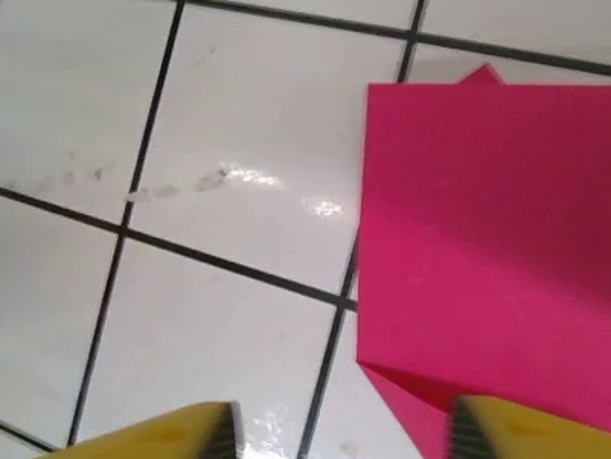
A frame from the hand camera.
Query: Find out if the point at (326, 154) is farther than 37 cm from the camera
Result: no
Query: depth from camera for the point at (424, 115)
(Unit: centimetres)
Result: 20.4 cm
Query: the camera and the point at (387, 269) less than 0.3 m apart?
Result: yes
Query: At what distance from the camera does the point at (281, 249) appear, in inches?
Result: 9.1 in
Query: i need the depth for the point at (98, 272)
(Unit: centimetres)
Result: 26.0 cm
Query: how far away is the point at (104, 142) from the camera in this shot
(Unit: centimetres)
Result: 26.0 cm
